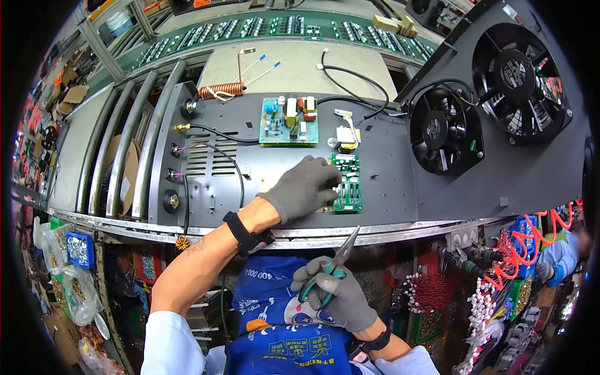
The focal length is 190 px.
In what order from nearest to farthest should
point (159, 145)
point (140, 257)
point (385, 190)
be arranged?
point (159, 145), point (385, 190), point (140, 257)

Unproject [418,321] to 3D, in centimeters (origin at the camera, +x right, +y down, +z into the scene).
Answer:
(55.4, 63.8, 65.9)

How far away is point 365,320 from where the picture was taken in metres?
0.249

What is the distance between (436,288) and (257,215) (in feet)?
2.584

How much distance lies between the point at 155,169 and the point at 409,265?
1.162 metres

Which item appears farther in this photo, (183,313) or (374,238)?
(374,238)

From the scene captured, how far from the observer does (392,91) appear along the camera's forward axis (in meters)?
0.492

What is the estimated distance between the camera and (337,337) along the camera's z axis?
0.265 m

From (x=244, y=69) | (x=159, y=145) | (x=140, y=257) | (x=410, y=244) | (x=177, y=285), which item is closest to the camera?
(x=177, y=285)

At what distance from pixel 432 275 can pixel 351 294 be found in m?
0.665

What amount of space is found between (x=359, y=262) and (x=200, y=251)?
104.7 centimetres

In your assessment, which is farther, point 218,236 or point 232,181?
point 232,181

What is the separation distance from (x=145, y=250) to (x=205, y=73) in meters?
0.792

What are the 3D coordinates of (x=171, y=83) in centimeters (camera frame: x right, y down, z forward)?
(-45.5, -36.8, 45.6)

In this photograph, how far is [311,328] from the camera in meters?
0.299

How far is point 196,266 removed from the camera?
0.226 m

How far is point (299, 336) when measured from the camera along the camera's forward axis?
0.930 feet

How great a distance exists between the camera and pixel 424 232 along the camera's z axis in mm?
390

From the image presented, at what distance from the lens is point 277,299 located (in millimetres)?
392

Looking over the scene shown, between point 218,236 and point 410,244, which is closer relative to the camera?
point 218,236

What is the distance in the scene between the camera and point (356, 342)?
0.872ft

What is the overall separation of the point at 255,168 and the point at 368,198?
244 millimetres

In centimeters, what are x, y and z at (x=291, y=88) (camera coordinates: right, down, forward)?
(-3.7, -26.7, 44.7)
